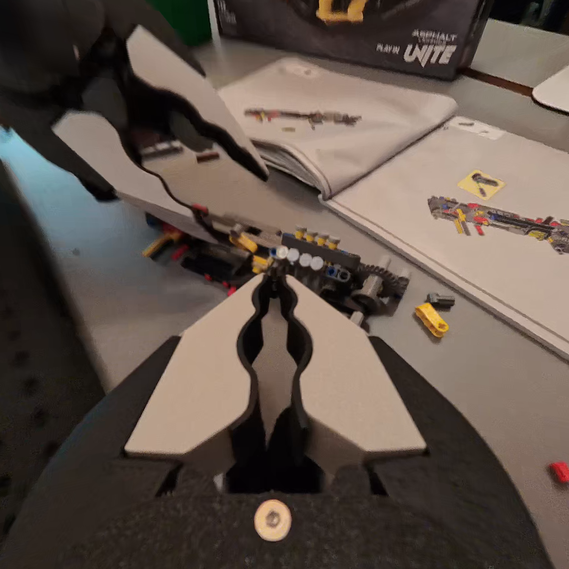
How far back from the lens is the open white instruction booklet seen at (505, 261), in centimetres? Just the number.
22.2
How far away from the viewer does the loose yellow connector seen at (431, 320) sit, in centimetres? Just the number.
19.2
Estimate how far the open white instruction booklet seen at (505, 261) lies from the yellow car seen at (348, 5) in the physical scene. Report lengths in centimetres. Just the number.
38.1
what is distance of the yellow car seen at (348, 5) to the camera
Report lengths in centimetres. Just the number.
40.7
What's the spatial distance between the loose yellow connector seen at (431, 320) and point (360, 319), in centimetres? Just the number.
4.8
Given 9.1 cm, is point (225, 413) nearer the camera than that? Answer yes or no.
yes
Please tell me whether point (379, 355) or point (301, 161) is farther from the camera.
point (301, 161)
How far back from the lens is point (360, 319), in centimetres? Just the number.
18.2
